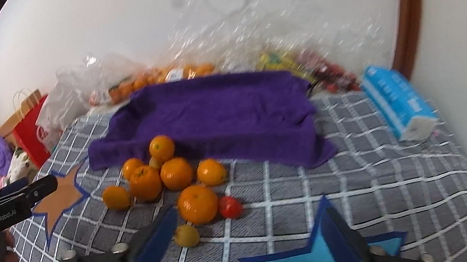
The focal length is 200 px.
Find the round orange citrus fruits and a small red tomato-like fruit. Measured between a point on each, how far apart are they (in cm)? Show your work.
Round orange citrus fruits: at (177, 173), depth ≈ 22.1 cm
Small red tomato-like fruit: at (230, 206), depth ≈ 19.5 cm
Gap in the image plane ≈ 7.1 cm
Depth gap = 22.1 − 19.5 = 2.6 cm
Straight-line distance = √(gap in the image plane² + depth gap²) = √(7.1² + 2.6²) = 7.6 cm
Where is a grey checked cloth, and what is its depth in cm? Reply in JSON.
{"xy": [388, 194], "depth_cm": 18.4}
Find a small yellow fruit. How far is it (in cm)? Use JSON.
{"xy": [187, 235], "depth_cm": 17.1}
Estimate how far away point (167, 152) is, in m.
0.23
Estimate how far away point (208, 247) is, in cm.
18.0
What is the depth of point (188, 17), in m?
0.37
